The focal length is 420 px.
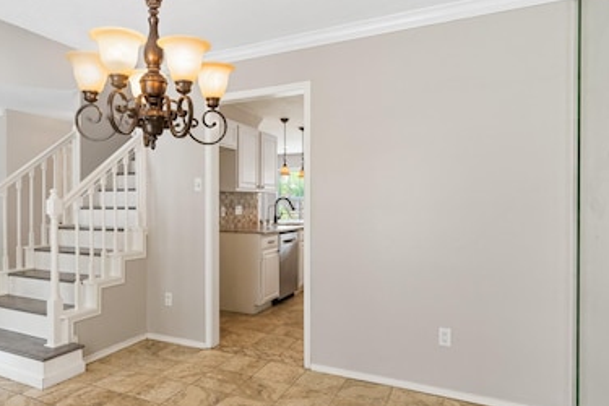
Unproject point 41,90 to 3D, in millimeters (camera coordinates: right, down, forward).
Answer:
(-2758, -1178, 4038)

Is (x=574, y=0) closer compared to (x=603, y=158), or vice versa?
(x=603, y=158)

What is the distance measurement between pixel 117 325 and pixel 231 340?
3.29 feet

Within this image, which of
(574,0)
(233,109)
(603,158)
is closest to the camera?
(603,158)

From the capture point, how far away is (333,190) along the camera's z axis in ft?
10.1

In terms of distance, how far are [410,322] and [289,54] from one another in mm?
2122

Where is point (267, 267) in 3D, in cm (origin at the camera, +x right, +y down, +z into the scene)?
(-46, 73, 474)

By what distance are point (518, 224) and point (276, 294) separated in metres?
2.99

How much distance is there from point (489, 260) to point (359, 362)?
1.11 metres

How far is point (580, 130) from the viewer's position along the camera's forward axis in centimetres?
253

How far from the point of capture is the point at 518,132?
267cm

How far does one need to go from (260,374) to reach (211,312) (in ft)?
2.47

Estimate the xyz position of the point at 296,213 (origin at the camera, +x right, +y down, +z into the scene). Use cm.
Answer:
(-22, 21, 825)

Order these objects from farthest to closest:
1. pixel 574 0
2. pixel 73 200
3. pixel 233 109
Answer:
pixel 233 109, pixel 73 200, pixel 574 0

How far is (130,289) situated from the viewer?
3.49 m

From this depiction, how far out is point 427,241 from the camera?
2848 millimetres

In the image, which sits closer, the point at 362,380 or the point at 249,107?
the point at 362,380

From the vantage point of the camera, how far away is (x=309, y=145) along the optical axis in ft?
10.2

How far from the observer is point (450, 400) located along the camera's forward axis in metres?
2.76

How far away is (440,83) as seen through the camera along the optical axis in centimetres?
282

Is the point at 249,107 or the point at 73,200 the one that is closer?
the point at 73,200

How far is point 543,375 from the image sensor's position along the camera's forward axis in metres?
2.63

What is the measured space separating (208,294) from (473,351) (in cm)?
201
